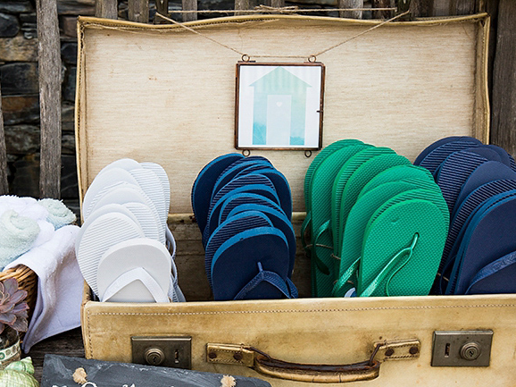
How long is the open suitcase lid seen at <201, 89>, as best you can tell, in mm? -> 625mm
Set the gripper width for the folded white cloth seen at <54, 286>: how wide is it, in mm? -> 152mm
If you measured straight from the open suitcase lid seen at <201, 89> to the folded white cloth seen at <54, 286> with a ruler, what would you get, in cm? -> 39.9cm
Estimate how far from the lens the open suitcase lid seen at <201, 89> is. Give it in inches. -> 57.3in
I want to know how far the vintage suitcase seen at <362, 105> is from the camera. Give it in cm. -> 146.7cm
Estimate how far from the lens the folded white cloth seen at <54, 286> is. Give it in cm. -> 128.6cm
